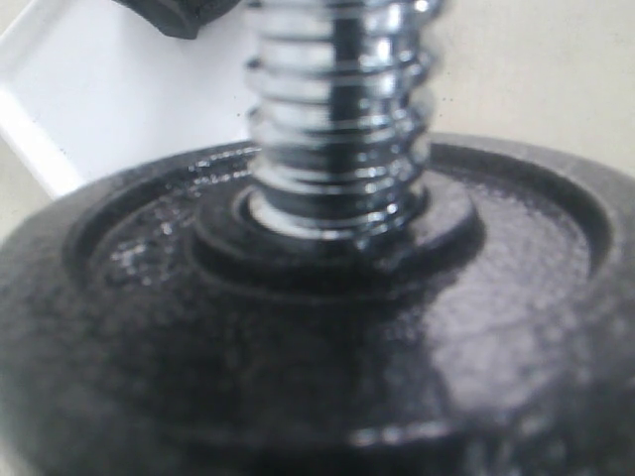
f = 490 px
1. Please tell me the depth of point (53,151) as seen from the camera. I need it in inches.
12.7
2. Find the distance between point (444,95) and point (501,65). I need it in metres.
0.032
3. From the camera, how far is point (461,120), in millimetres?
256
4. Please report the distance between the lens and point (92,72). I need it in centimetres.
33.1
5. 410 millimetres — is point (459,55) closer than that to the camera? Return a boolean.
True
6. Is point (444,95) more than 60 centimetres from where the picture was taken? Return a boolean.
False
